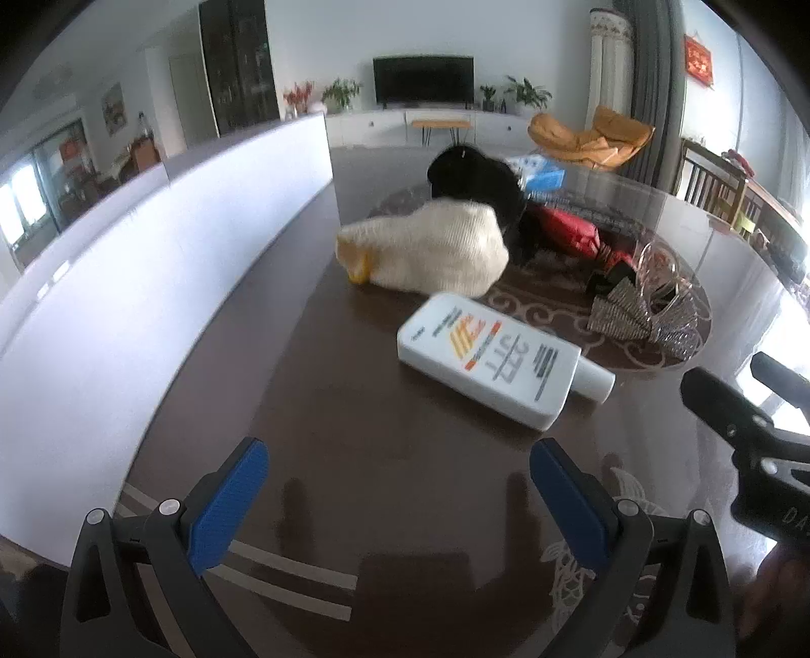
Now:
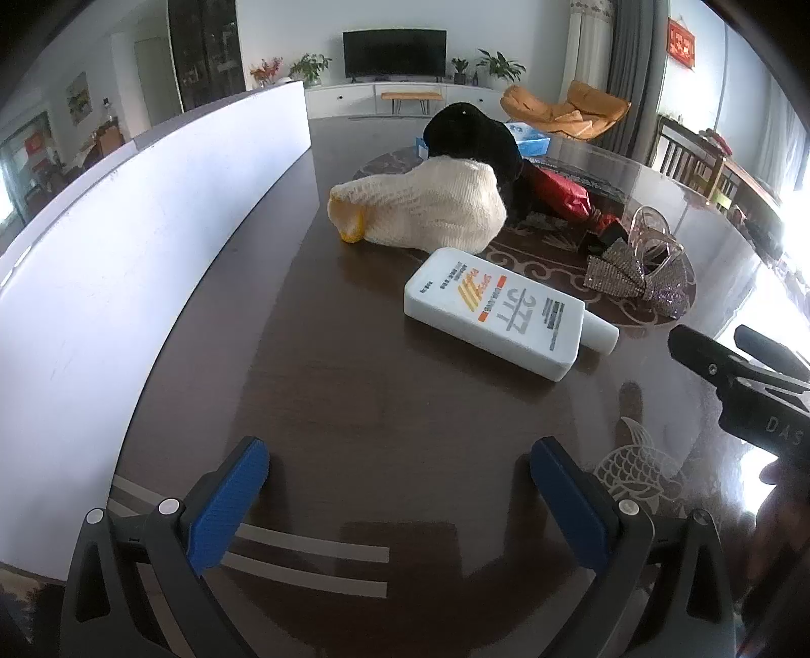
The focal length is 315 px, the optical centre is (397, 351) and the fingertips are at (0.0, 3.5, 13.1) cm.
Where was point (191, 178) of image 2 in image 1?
[208, 215]
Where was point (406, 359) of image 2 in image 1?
[403, 401]
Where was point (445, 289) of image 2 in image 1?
[437, 336]
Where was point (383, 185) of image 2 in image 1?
[385, 229]
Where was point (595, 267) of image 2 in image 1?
[599, 309]
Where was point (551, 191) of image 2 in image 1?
[558, 229]
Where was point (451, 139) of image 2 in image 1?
[450, 182]
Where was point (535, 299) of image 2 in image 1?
[529, 346]
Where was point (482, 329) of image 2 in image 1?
[468, 378]
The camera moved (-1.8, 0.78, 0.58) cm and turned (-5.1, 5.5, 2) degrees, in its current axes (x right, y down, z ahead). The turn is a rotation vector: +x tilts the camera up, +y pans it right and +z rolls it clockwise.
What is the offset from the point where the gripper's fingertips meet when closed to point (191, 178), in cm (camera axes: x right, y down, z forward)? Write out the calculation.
In image 1: (208, 215)
Lens distortion: too large to triangulate
Depth ≈ 14.8 cm
Right of the camera ≈ -13.3 cm
Down from the camera ≈ -11.2 cm
From the fingertips = (right, down, depth) − fingertips = (-13.3, -11.2, 14.8) − (0.0, 3.5, 13.1) = (-13.3, -14.7, 1.7) cm
Between the fingers? no
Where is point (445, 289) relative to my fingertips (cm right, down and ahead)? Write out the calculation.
In image 1: (437, 336)
Lens distortion: small
Corrected for the turn = (437, 336) rotated by (5.1, -5.5, -2) degrees = (406, 307)
Disparity in x = 406 − 445 = -39 px
Pixels from centre = 406 − 397 = 9 px
Depth = (focal length × move right − pixels from centre × move ahead) ÷ disparity = (315 × (-1.8) − 9 × 0.58) ÷ (-39) = (-567 − 5.22) ÷ (-39) = -572.22 ÷ (-39) = 14.7 cm
Right of the camera = (x − centre x) × depth ÷ focal length = (445 − 397) × 14.7 ÷ 315 = 2.2 cm
Down from the camera = (y − centre y) × depth ÷ focal length = (289 − 351) × 14.7 ÷ 315 = -2.9 cm
From the fingertips = (right, down, depth) − fingertips = (2.2, -2.9, 14.7) − (0.0, 3.5, 13.1) = (2.2, -6.4, 1.6) cm
Between the fingers? no
